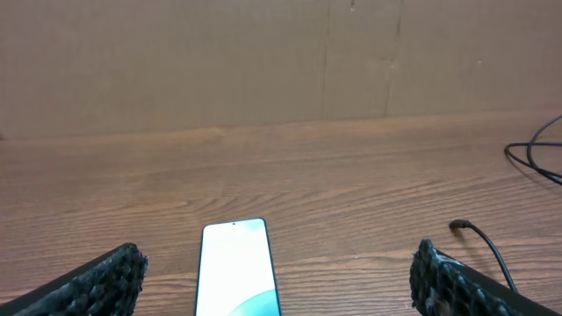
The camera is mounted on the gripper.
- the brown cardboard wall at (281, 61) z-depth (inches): 22.6
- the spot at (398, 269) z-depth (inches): 11.6
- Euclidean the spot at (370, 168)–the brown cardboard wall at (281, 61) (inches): 11.0
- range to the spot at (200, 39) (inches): 21.3
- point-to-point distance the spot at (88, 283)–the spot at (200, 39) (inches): 21.6
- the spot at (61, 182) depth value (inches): 17.8
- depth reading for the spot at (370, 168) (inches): 18.2
